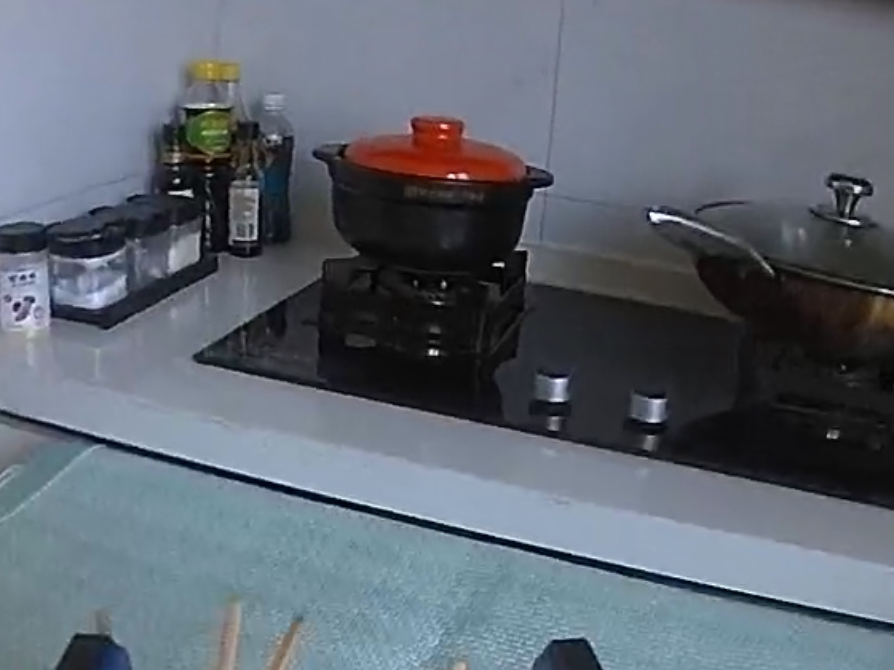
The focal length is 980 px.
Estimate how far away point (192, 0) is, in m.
1.230
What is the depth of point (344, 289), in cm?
101.6
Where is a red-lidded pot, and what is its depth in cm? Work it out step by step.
Pixel: (425, 203)
Opposite edges: (335, 226), (534, 167)
Size in the image = √((534 − 335)² + (226 − 167)²) = 208 px
Actual size ≈ 21.4 cm
Depth = focal length × actual size / size in the image = 980 × 21.4 / 208 = 100.8 cm
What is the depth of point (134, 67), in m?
1.150
